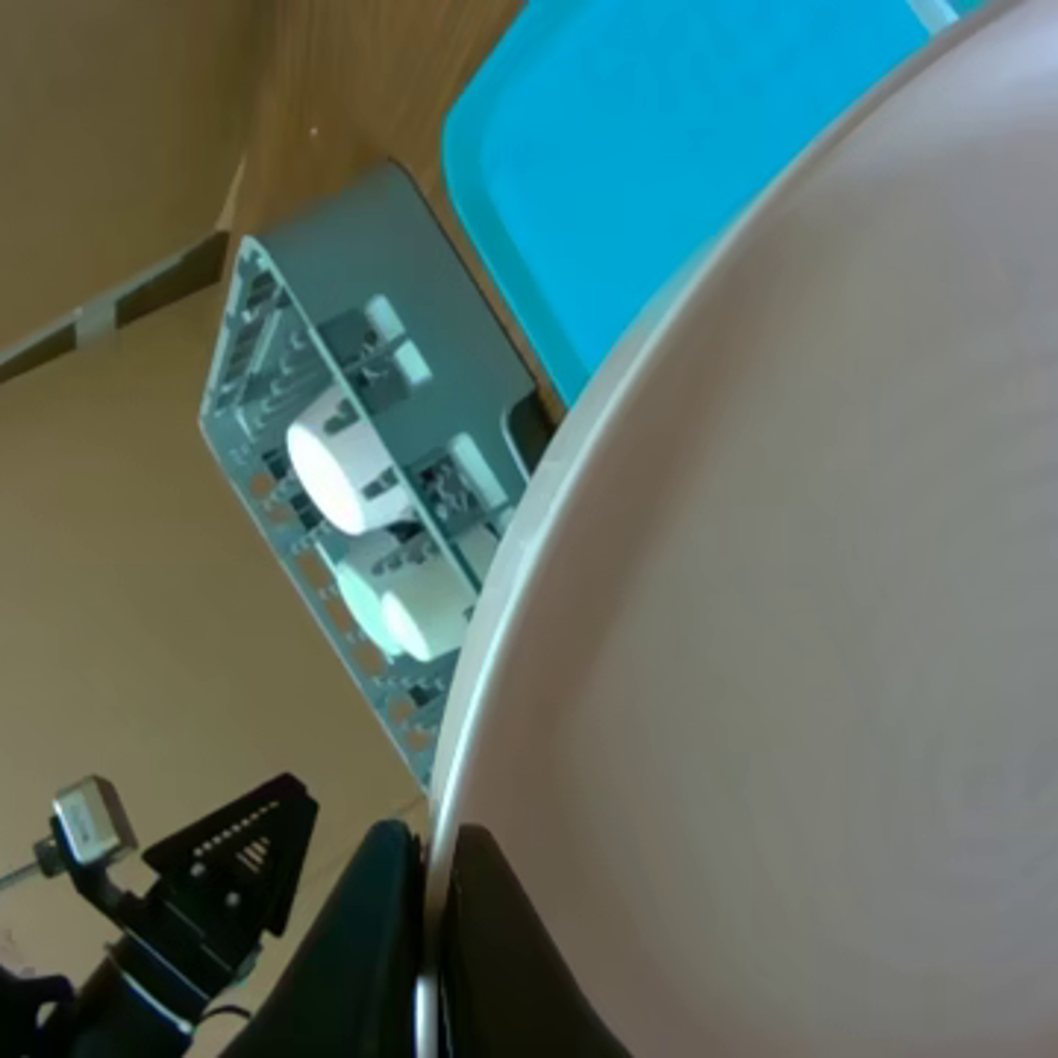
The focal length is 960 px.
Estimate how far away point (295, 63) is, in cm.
63.2
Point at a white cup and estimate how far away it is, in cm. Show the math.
Position in the image: (333, 442)
Edges: (310, 405), (377, 526)
Size in the image = √((377 - 310)² + (526 - 405)²) = 138 px
Physical size ≈ 10.2 cm
Depth = focal length × physical size / size in the image = 960 × 10.2 / 138 = 71.0 cm
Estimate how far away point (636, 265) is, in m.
0.441
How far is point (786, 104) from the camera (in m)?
0.329
